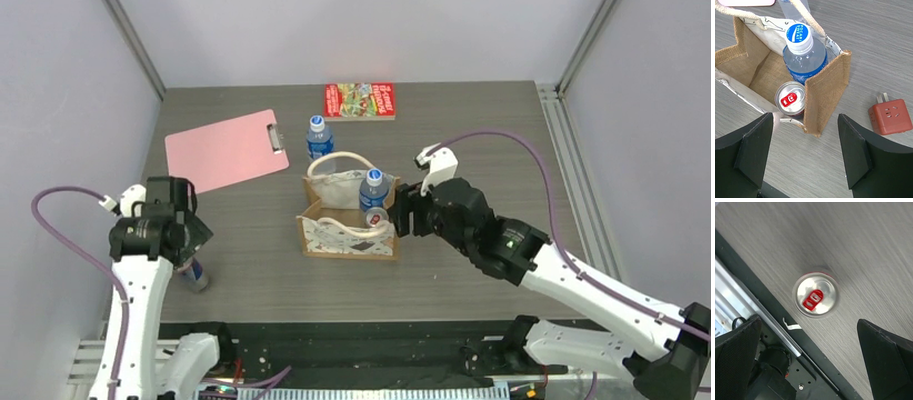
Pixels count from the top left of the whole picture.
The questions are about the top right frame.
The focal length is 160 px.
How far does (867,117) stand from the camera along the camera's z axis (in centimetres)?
34.6

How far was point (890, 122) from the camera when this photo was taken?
0.932ft

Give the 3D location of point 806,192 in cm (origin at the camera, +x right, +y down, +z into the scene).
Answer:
(-1.6, 19.1, 33.0)

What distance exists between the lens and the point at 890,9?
39.4 centimetres

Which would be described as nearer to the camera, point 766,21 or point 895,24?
point 766,21

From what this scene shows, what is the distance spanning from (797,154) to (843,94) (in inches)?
6.45

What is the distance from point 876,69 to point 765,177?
1.124 ft

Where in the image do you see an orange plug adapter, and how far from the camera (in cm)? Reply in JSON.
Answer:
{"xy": [890, 117], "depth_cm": 28.6}

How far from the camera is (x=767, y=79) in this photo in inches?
15.24

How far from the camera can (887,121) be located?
0.937 feet

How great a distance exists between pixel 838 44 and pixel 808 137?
0.755 ft

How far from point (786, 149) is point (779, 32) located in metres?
0.237

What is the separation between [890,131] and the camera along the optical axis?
28.1 centimetres

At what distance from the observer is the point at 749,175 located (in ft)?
0.291

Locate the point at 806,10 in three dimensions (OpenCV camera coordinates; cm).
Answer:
(-0.9, -10.8, 19.6)

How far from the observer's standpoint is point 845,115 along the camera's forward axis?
13.6 centimetres

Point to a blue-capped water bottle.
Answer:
[803,55]

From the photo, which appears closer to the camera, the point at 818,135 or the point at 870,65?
the point at 818,135

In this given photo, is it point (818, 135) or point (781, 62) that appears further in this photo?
point (781, 62)
